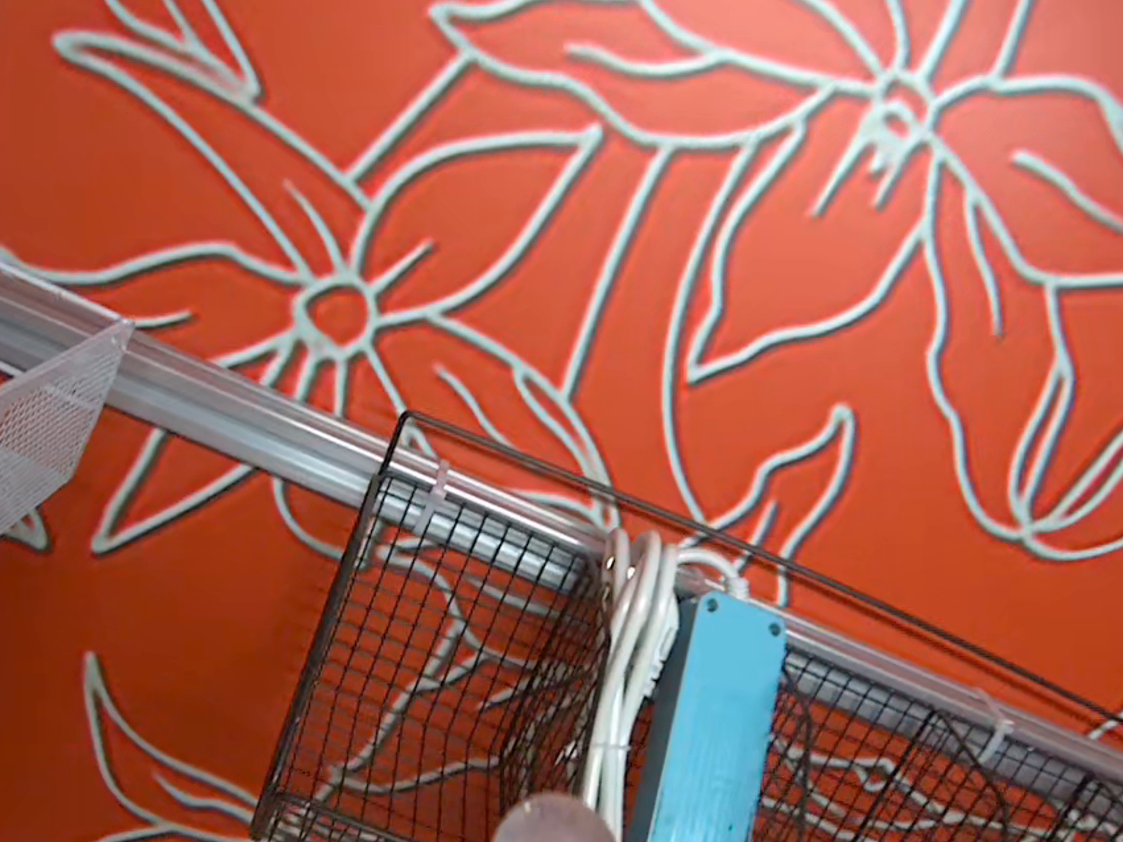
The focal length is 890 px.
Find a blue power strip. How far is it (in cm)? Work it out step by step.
Location: (693, 820)
Edges: (646, 758), (763, 780)
Size in pixels = √((763 − 646)² + (780 − 758)²) = 119 px
Real size ≈ 5.7 cm
Distance from the camera = focal length × real size / size in pixels = 890 × 5.7 / 119 = 42.6 cm
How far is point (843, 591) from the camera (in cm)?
47.4
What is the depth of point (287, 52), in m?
0.406
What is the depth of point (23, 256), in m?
0.430
